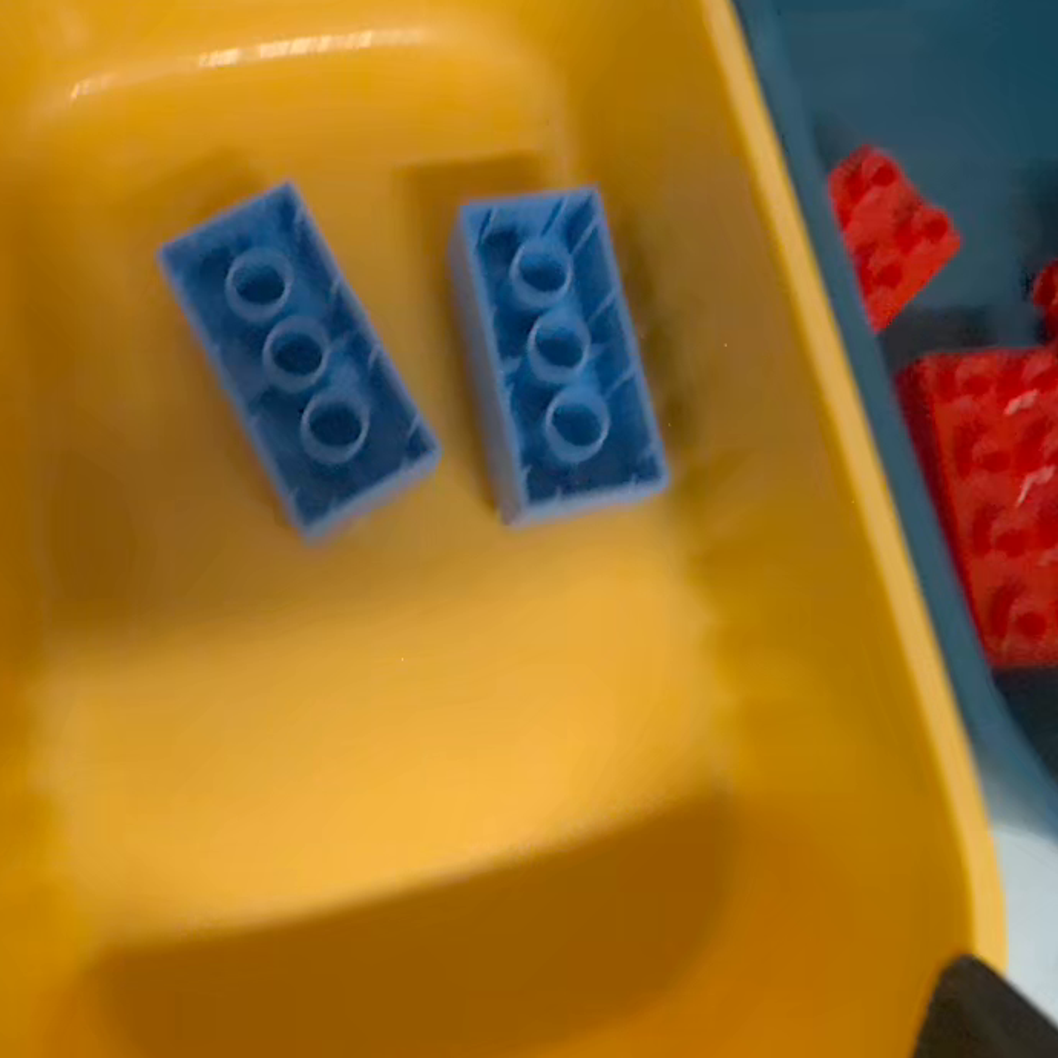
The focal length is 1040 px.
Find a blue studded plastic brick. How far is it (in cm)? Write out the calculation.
Location: (333, 422)
Endpoints: (216, 218), (376, 502)
Size in pixels = √((376 − 216)² + (502 − 218)²) = 326 px
Actual size ≈ 6.5 cm
Distance = focal length × actual size / size in pixels = 1040 × 6.5 / 326 = 20.7 cm
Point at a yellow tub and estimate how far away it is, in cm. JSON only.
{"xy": [425, 876], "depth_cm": 20.8}
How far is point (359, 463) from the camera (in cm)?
20.9
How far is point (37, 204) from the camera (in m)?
0.233
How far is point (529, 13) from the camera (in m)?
0.240
